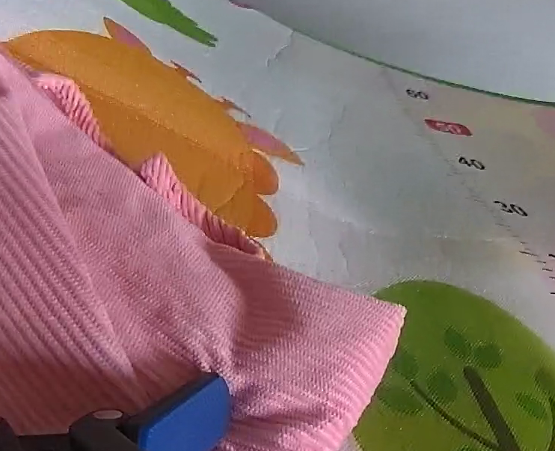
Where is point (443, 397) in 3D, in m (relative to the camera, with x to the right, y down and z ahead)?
(0.070, 0.075, 0.223)

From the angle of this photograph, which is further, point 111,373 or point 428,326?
point 428,326

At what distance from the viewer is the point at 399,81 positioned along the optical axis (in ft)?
2.379

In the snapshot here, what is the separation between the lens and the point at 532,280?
0.331 m

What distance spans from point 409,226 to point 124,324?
26.5 cm

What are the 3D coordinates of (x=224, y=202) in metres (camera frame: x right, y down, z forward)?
(-0.027, -0.012, 0.282)

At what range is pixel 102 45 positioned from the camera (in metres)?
0.324

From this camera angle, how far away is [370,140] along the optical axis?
20.03 inches

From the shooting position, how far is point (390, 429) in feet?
0.659

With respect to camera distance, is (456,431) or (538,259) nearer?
(456,431)

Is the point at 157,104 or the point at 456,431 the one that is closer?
the point at 456,431

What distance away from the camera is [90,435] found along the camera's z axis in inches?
3.31

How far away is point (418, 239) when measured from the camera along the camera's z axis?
1.145ft

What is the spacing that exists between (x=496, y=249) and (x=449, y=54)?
0.498 metres

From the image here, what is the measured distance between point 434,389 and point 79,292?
0.160 m

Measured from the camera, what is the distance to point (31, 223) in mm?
136

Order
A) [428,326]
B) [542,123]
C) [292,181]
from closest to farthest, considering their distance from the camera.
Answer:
[428,326], [292,181], [542,123]

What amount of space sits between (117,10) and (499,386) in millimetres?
417

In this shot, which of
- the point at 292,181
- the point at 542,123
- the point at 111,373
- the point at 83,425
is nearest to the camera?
the point at 83,425

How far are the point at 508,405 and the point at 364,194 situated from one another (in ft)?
0.658

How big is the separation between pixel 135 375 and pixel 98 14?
325 mm

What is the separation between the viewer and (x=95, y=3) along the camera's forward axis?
394 millimetres

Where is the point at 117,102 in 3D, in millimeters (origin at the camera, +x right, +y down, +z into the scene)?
(-91, -67, 294)
